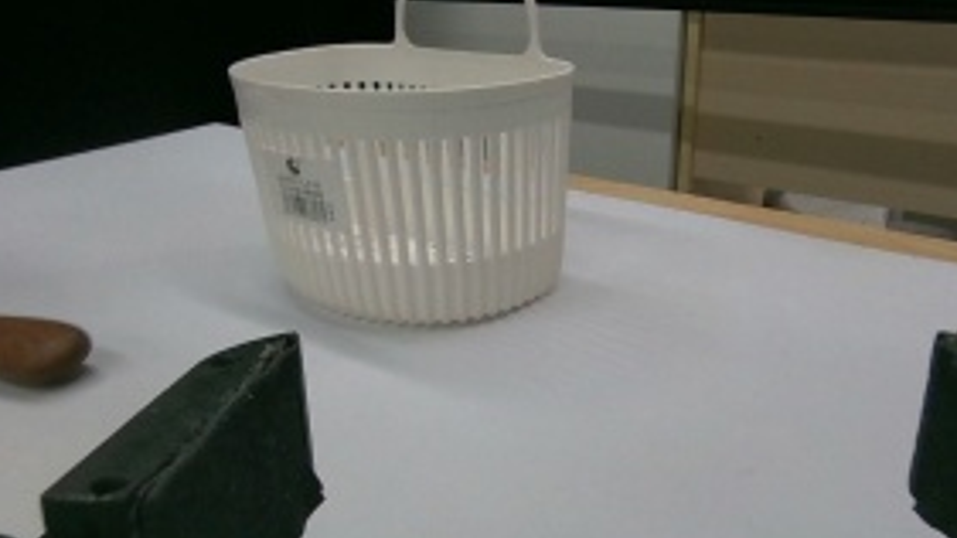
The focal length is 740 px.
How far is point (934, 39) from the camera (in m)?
1.226
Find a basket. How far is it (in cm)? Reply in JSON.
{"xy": [406, 134], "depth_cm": 28.0}
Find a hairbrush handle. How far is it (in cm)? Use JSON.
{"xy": [28, 349], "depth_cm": 27.3}
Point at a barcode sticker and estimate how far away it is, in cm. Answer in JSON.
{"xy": [311, 178], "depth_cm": 29.7}
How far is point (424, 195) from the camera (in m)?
0.295
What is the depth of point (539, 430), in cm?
25.5
